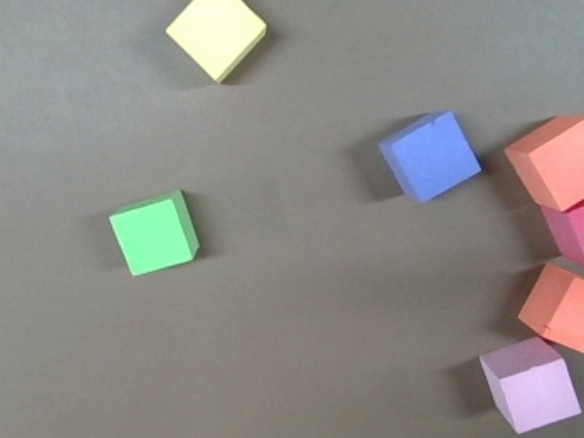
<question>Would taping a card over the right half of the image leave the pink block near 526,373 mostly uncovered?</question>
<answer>No.</answer>
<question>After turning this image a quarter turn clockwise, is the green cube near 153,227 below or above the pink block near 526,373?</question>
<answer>Above.</answer>
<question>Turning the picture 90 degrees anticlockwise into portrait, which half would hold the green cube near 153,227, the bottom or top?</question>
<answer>Bottom.</answer>
